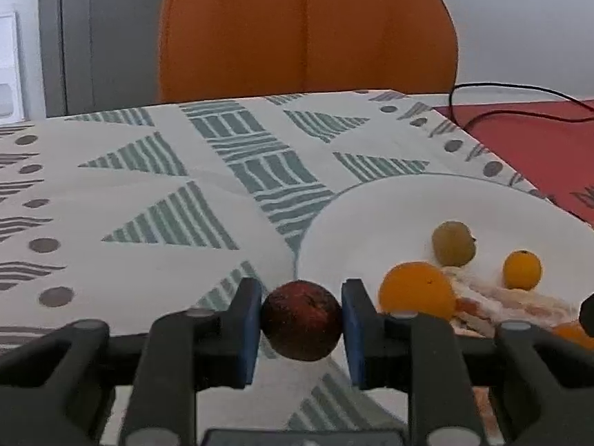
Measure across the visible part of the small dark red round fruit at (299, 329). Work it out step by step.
Physical span ≈ 2.1 cm
Edge pixels: (295, 359), (308, 281)
Span in the image = √((308 − 295)² + (359 − 281)²) = 79 px
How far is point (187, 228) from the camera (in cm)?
30.0
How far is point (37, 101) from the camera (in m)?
1.474
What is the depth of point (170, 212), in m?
0.312
